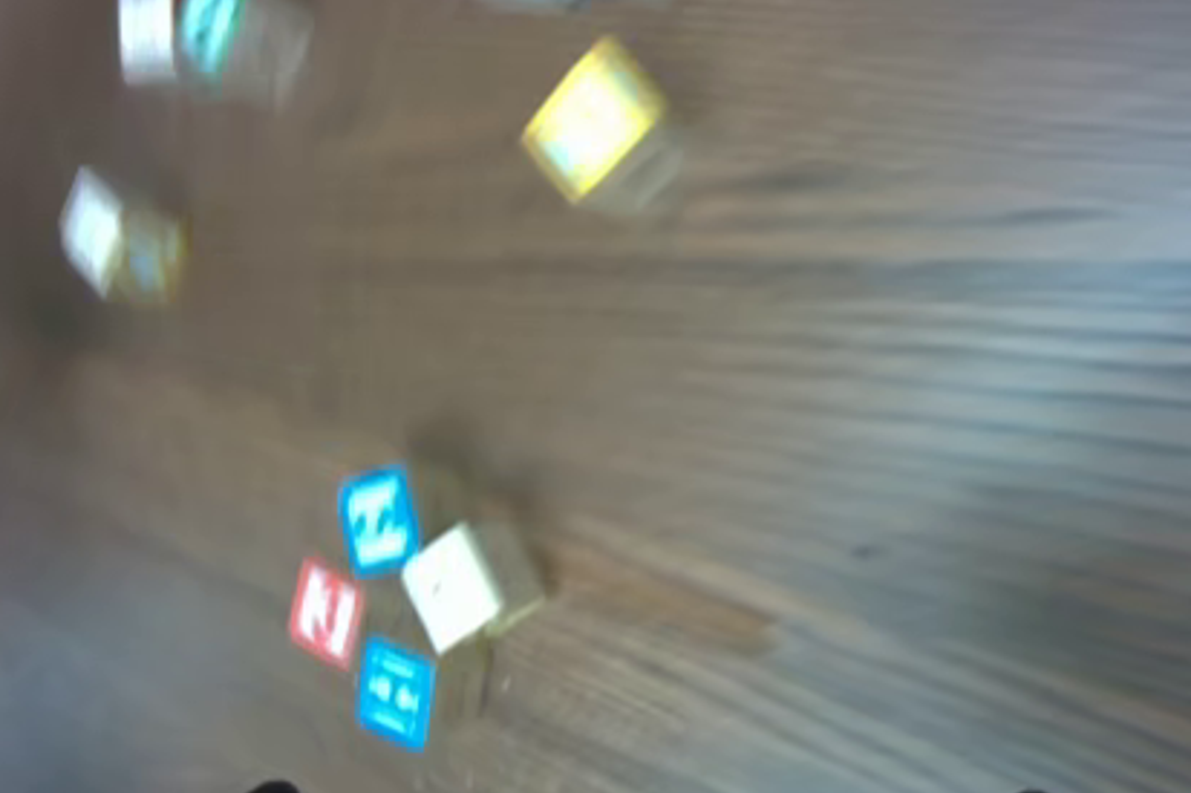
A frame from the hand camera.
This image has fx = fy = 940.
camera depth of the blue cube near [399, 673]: 311 mm
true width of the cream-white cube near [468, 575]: 40 mm
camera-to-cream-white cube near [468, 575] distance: 294 mm
